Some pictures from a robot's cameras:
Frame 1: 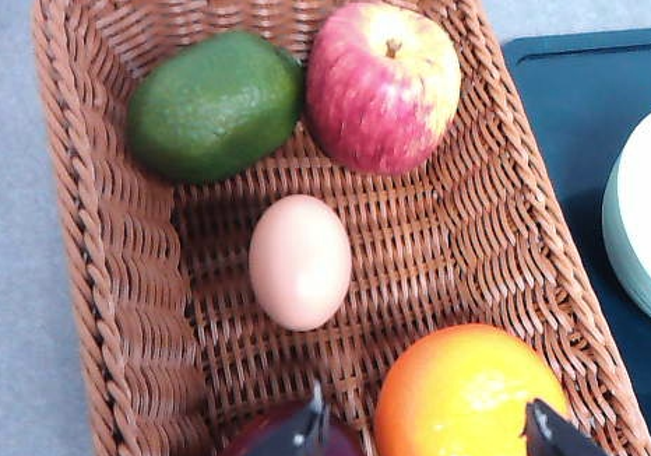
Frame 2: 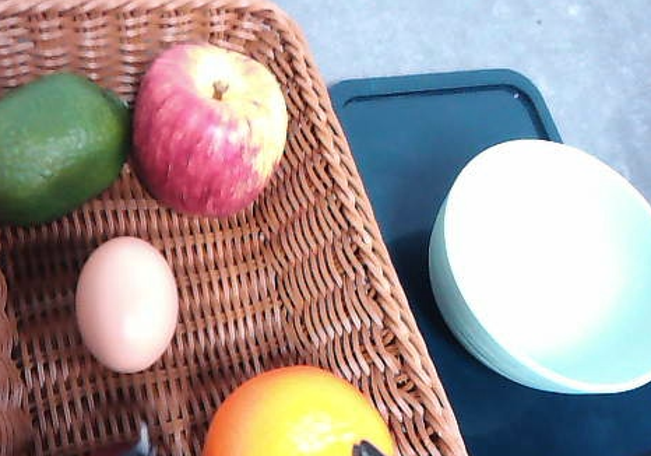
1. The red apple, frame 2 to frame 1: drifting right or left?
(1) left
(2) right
(2)
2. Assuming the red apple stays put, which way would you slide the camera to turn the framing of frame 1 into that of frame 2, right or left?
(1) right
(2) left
(1)
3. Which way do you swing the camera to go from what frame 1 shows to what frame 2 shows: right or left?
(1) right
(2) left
(1)
